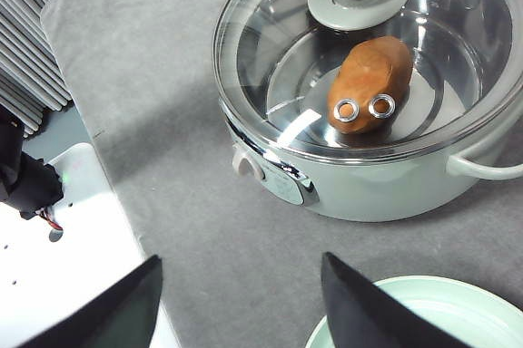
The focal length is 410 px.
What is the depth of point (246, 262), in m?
0.404
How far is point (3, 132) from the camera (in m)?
0.423
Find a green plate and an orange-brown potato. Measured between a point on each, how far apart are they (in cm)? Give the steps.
Green plate: pixel (485, 322), depth ≈ 31.7 cm
Orange-brown potato: pixel (376, 68), depth ≈ 33.3 cm
Offset across the image ≈ 21.4 cm
Depth offset = 33.3 - 31.7 = 1.6 cm
Distance = √(offset across the image² + depth offset²) = √(21.4² + 1.6²) = 21.5 cm
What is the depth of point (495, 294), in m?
0.332
